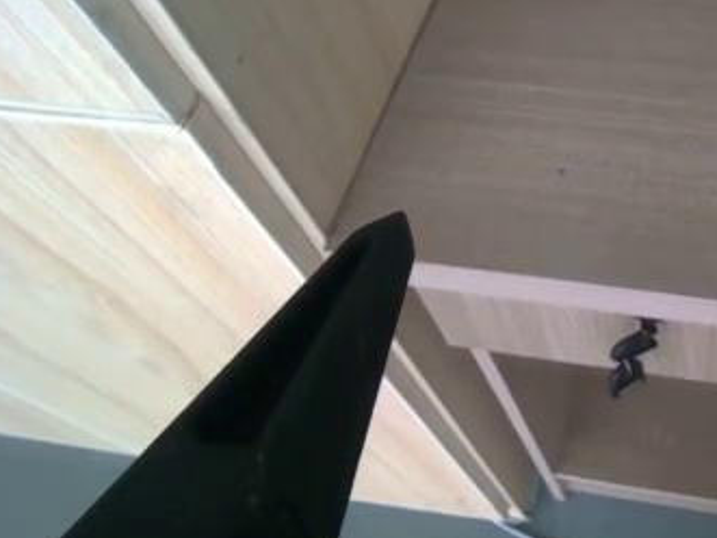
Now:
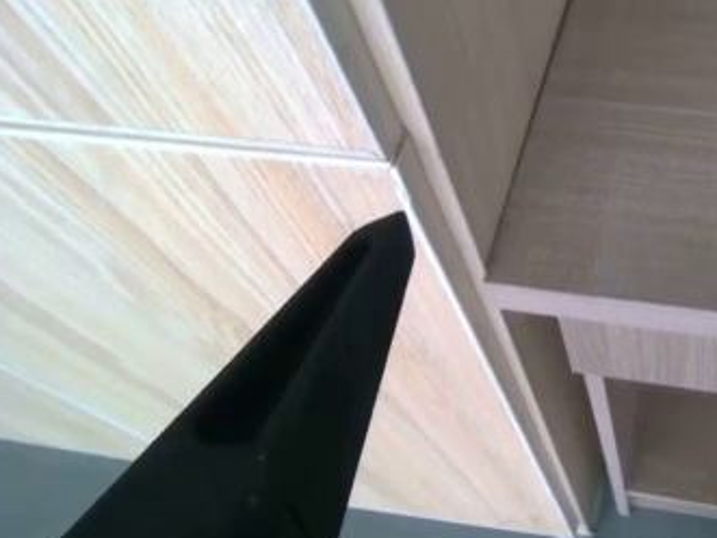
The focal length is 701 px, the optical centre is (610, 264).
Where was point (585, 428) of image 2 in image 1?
[501, 409]
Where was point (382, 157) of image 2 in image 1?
[170, 119]
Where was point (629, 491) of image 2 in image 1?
[558, 474]
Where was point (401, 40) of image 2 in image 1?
[169, 6]
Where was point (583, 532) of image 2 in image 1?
[517, 516]
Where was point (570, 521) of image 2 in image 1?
[497, 503]
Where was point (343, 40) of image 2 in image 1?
[99, 4]
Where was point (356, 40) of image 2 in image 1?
[117, 5]
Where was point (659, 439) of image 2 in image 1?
[587, 423]
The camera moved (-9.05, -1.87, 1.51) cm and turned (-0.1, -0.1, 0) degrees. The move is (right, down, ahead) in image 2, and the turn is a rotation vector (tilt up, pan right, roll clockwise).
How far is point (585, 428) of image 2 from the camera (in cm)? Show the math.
Same point in image 1: (501, 409)
Lens distortion: small
Corrected for the turn = (501, 409) rotated by (0.1, 0.1, 0) degrees = (502, 408)
Shift in x = 502 − 585 = -83 px
Pixels from centre = 502 − 610 = -108 px
Depth = (focal length × move right − pixels from centre × move ahead) ÷ shift = (701 × (-9.05) − (-108) × 1.51) ÷ (-83) = (-6344.05 − (-163.08)) ÷ (-83) = -6180.97 ÷ (-83) = 74.5 cm
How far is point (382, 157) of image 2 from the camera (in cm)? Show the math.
Same point in image 1: (170, 119)
Lens distortion: small
Corrected for the turn = (170, 119) rotated by (0.1, 0.1, 0) degrees = (172, 118)
Shift in x = 172 − 382 = -210 px
Pixels from centre = 172 − 610 = -438 px
Depth = (focal length × move right − pixels from centre × move ahead) ÷ shift = (701 × (-9.05) − (-438) × 1.51) ÷ (-210) = (-6344.05 − (-661.38)) ÷ (-210) = -5682.67 ÷ (-210) = 27.1 cm
